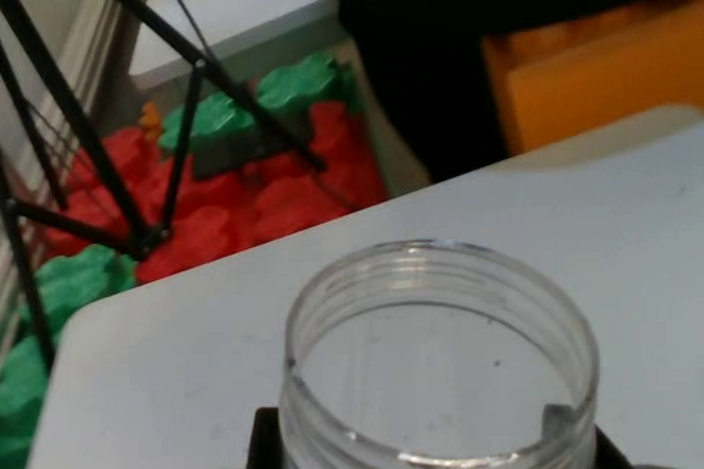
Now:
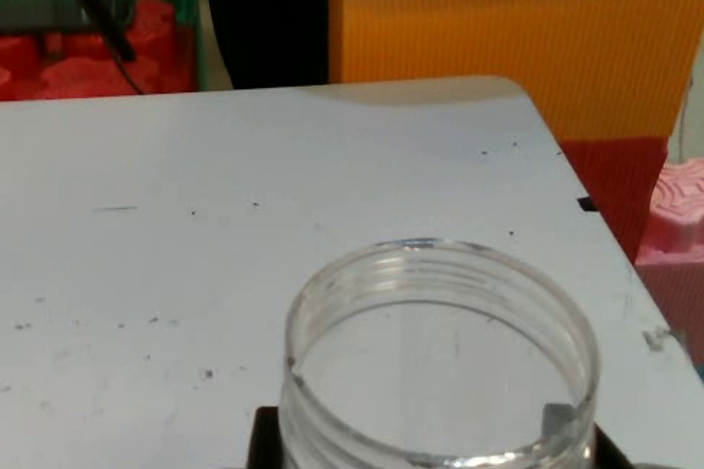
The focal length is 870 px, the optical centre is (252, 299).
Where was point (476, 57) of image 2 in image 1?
[645, 87]
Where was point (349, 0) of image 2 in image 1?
[513, 77]
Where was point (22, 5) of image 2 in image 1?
[216, 143]
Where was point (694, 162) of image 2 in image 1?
out of view
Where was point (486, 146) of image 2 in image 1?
[681, 183]
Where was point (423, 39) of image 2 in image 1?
[589, 88]
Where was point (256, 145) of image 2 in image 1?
[465, 235]
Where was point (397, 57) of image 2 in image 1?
[568, 109]
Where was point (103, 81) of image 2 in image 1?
[307, 197]
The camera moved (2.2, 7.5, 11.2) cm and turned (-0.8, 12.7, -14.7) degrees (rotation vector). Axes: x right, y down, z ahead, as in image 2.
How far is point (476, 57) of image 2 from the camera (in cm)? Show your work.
Match in image 1: (645, 87)
Lens distortion: small
Without the rotation = (645, 87) rotated by (0.8, -12.7, 14.7) degrees = (472, 166)
Parallax in y = 166 - 57 = 109 px
Pixels from centre = 166 - 299 = -133 px
Depth = (focal length * move down - pixels from centre * move ahead) / parallax = (870 * 7.5 - (-133) * 11.2) / 109 = (6525 - (-1489.6)) / 109 = 8014.6 / 109 = 73.5 cm
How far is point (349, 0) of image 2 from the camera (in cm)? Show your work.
Match in image 1: (513, 77)
Lens distortion: small
Without the rotation = (513, 77) rotated by (0.8, -12.7, 14.7) degrees = (362, 121)
Parallax in y = 121 - 0 = 121 px
Pixels from centre = 121 - 299 = -178 px
Depth = (focal length * move down - pixels from centre * move ahead) / parallax = (870 * 7.5 - (-178) * 11.2) / 121 = (6525 - (-1993.6)) / 121 = 8518.6 / 121 = 70.4 cm
